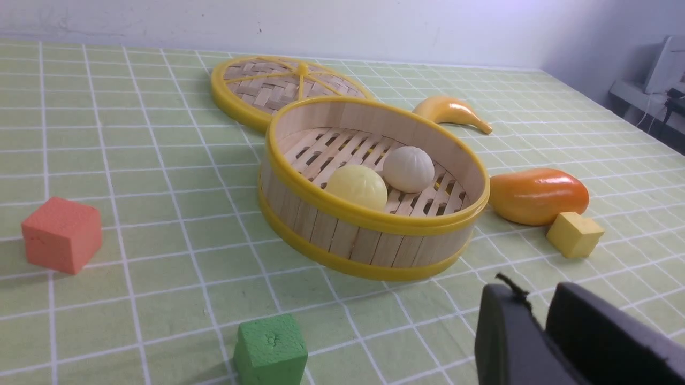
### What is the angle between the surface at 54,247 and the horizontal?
88 deg

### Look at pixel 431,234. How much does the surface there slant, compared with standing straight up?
2 deg

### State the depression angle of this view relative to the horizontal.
33 deg

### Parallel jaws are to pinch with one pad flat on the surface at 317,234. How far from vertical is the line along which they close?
90 deg

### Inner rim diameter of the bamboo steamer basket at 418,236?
21.2 centimeters

